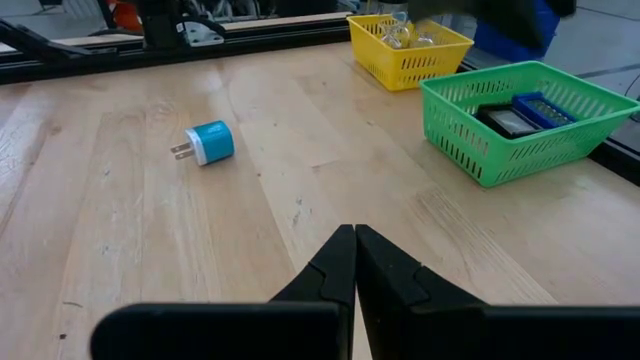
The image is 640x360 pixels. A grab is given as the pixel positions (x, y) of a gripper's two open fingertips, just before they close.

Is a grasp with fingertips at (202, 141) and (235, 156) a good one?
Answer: Yes

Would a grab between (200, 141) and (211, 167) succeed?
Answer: Yes

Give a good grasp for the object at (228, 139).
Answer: [[162, 147], [252, 150]]

